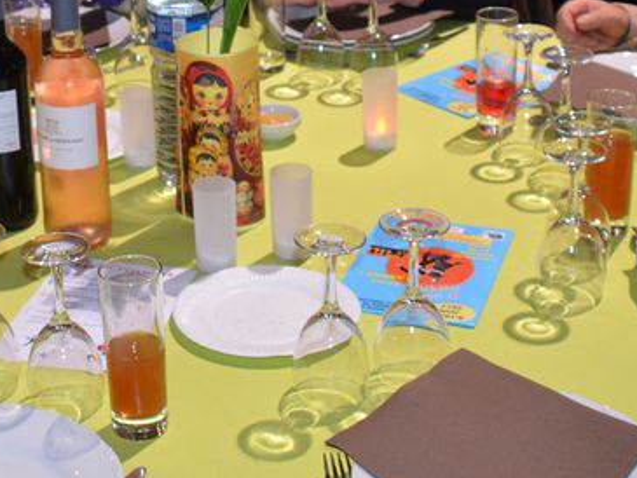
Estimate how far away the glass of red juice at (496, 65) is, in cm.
212.9
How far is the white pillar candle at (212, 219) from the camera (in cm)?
170.2
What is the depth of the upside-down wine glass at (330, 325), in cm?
145.3
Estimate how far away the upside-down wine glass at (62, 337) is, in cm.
148.6
